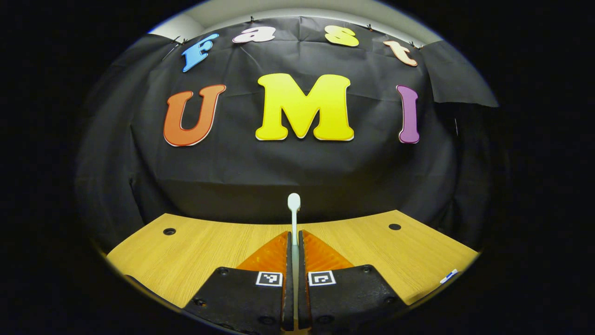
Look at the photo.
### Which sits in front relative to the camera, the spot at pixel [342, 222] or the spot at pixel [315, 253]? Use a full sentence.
Measured from the camera, the closer of the spot at pixel [342, 222] and the spot at pixel [315, 253] is the spot at pixel [315, 253].

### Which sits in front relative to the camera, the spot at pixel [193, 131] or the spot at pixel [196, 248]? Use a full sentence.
Measured from the camera, the closer of the spot at pixel [193, 131] and the spot at pixel [196, 248] is the spot at pixel [196, 248].

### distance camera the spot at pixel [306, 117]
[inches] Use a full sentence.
The spot at pixel [306, 117] lies at roughly 18.7 in from the camera.

